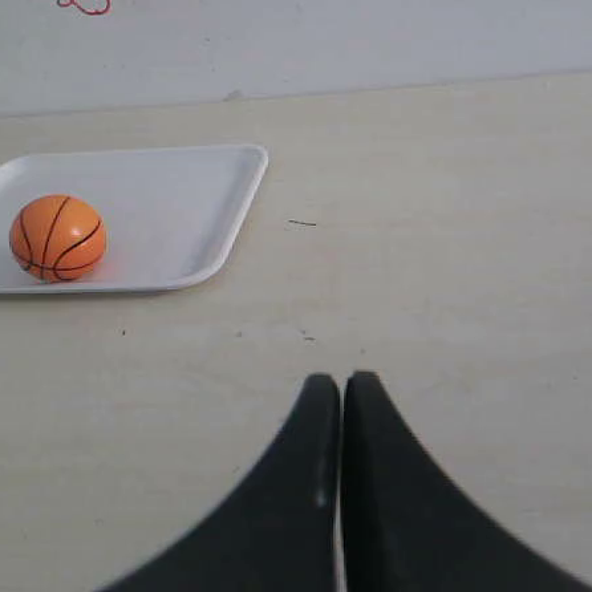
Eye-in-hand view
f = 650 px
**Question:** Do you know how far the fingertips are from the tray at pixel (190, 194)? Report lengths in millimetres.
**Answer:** 442mm.

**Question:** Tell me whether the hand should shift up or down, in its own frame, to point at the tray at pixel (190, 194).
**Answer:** Down.

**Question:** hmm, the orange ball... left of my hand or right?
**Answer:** Left.

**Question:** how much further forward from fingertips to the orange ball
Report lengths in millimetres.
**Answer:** 299mm.

